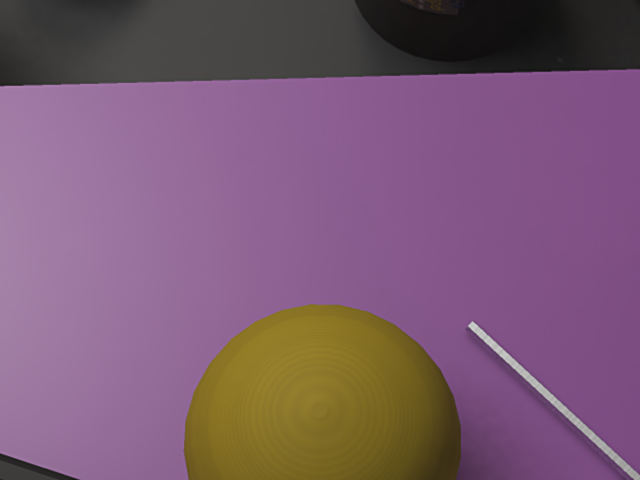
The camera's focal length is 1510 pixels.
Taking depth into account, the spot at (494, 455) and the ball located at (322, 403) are 68 millimetres apart.
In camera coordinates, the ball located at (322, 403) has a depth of 284 millimetres.
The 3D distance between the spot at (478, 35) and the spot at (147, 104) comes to 292 millimetres.
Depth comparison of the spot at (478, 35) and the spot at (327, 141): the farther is the spot at (478, 35).
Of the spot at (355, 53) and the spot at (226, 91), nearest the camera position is the spot at (226, 91).
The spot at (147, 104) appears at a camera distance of 368 millimetres.
